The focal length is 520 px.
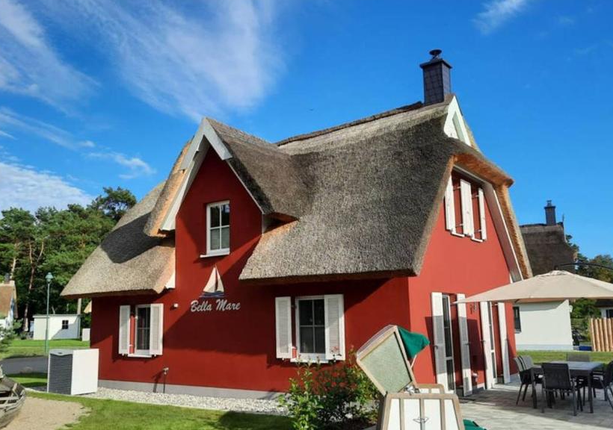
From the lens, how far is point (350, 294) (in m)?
10.5

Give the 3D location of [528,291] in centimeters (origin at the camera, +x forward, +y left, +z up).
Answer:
(976, -414, -143)

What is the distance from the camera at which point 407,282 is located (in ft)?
32.8

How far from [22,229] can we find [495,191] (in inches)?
1892

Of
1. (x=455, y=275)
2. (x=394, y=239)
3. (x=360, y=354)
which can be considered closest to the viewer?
(x=360, y=354)

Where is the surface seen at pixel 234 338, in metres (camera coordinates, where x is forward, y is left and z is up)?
(11.96, 1.69, -2.90)

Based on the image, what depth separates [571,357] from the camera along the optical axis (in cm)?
1130

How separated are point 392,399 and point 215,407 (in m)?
5.20

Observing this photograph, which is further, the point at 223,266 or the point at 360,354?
the point at 223,266

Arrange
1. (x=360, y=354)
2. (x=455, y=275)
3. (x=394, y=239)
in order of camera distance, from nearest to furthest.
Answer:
(x=360, y=354) → (x=394, y=239) → (x=455, y=275)

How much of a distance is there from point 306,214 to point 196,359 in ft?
14.8

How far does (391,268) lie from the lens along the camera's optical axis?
9.34m

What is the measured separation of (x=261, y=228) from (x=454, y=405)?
6.44 m

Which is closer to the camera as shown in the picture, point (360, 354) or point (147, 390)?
point (360, 354)

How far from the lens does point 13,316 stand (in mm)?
45924

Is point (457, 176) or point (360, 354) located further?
point (457, 176)

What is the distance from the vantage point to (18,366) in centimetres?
2064

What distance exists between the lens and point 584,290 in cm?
936

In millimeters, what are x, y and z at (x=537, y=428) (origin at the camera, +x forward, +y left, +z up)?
(7944, -3541, -3284)

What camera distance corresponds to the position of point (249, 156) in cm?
1223

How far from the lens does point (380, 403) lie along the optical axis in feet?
24.8

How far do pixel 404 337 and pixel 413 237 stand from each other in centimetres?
240

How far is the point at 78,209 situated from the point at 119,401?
50671mm
